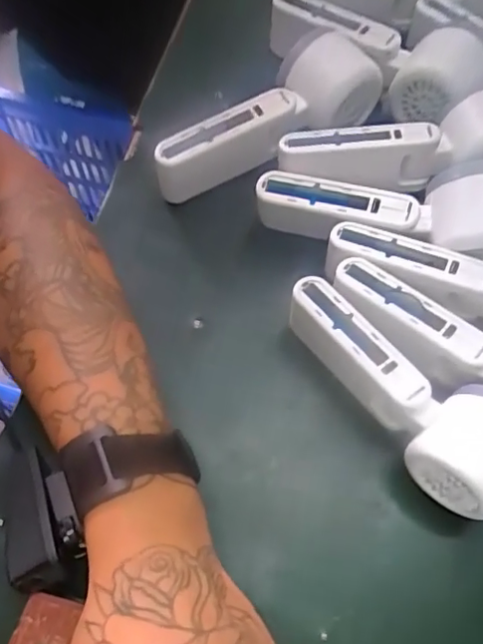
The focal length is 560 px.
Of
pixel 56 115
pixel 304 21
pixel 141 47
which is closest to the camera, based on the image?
pixel 304 21

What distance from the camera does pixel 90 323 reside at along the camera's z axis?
0.963ft

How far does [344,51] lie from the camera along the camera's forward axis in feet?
1.312

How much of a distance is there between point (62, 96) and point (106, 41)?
13.5cm

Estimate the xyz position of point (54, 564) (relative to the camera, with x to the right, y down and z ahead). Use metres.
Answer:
(-0.087, 0.112, 0.243)

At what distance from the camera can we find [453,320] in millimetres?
330

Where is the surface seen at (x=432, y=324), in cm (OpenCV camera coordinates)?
(11.0, 0.3, 33.3)

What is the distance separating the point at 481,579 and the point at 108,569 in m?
0.214

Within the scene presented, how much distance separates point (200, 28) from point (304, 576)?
18.92 inches

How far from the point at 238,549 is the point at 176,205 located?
0.238 m

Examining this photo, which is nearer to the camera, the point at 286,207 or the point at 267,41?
the point at 286,207

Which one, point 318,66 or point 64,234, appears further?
point 318,66

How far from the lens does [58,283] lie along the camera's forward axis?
0.297 metres

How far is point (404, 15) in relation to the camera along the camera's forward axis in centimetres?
46.9

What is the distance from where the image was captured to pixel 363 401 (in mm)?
341

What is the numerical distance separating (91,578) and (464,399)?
21.3 centimetres

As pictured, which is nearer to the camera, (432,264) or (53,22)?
(432,264)

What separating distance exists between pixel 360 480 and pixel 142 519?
147 millimetres

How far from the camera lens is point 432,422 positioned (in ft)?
1.004

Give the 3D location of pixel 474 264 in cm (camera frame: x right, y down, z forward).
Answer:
(13.7, -3.1, 34.6)

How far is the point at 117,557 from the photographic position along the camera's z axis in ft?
0.744

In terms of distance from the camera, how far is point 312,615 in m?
0.293

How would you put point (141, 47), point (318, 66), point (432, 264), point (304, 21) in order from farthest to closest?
point (141, 47) > point (304, 21) > point (318, 66) > point (432, 264)
